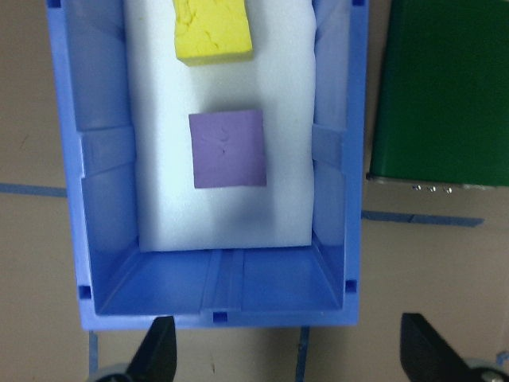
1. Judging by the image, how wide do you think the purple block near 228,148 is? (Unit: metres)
0.06 meters.
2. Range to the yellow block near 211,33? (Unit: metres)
0.28 meters.
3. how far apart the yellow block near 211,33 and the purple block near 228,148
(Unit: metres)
0.09 meters.
